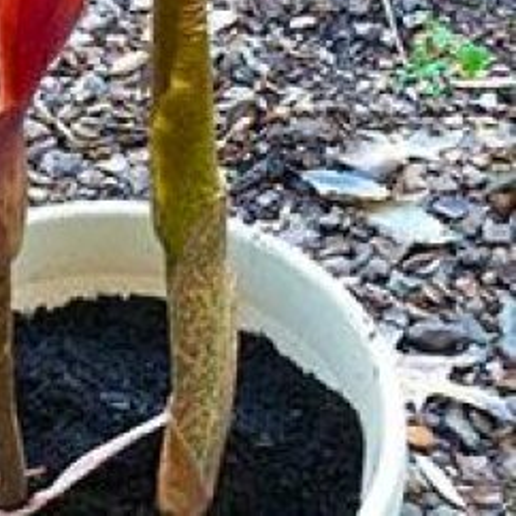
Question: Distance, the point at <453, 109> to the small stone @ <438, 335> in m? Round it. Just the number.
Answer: 0.2

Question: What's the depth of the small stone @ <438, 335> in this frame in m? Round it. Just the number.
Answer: 2.0

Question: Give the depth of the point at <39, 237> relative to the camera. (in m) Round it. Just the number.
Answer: 1.8

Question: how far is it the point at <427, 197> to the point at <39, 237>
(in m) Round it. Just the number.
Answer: 0.4

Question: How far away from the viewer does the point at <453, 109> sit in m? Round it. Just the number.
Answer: 2.1

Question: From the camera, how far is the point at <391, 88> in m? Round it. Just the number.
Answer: 2.2

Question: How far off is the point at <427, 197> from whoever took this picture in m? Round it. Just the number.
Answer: 2.1

